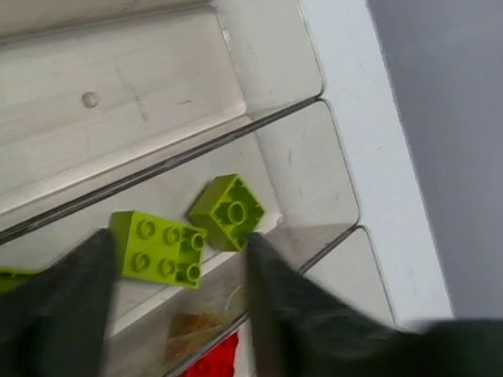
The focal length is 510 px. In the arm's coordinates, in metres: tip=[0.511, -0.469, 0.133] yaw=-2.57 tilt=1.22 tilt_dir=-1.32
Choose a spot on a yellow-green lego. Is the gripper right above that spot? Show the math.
Yellow-green lego: at (158, 250)
Spot straight below the gripper: (29, 259)
Offset right in the image ≈ 0.057 m
Offset up in the image ≈ 0.006 m
Image right, in the arm's axes = (cos(yaw), sin(yaw)) = (cos(-2.57), sin(-2.57)) = (-0.841, -0.541)
Image up, in the arm's axes = (-sin(yaw), cos(yaw)) = (0.541, -0.841)
Move = offset right × image right + offset up × image up = 0.057 × (-0.841, -0.541) + 0.006 × (0.541, -0.841) = (-0.045, -0.036) m
Target = tip + move = (0.511, -0.469) + (-0.045, -0.036) = (0.466, -0.505) m
Length of the move = √((-0.045)² + (-0.036)²) = 0.058 m
Lined up (within 0.02 m)? 0.058 ≥ 0.02, so no
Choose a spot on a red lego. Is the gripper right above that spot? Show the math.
Red lego: at (213, 368)
Spot straight below the gripper: (29, 259)
Offset right in the image ≈ 0.093 m
Offset up in the image ≈ -0.053 m
Image right, in the arm's axes = (cos(yaw), sin(yaw)) = (cos(-2.57), sin(-2.57)) = (-0.841, -0.541)
Image up, in the arm's axes = (-sin(yaw), cos(yaw)) = (0.541, -0.841)
Move = offset right × image right + offset up × image up = 0.093 × (-0.841, -0.541) + (-0.053) × (0.541, -0.841) = (-0.107, -0.006) m
Target = tip + move = (0.511, -0.469) + (-0.107, -0.006) = (0.404, -0.475) m
Length of the move = √((-0.107)² + (-0.006)²) = 0.107 m
Lined up (within 0.02 m)? 0.107 ≥ 0.02, so no
